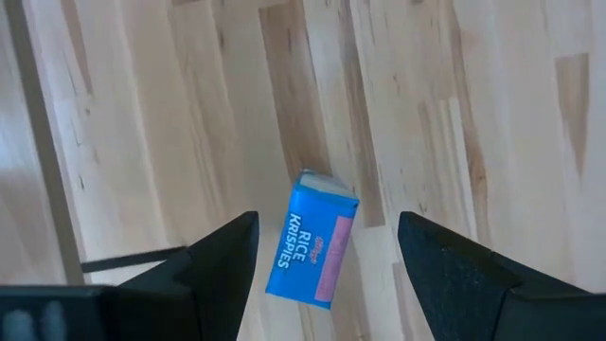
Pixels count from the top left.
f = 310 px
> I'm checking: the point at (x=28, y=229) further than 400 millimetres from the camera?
No.
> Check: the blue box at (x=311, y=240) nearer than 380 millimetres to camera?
Yes.
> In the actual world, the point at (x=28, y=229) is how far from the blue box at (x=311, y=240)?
155 millimetres.
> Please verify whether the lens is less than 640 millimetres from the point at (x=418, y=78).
Yes.
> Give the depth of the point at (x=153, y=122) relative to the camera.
308 millimetres.
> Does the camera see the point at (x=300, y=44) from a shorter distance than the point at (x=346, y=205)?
No.
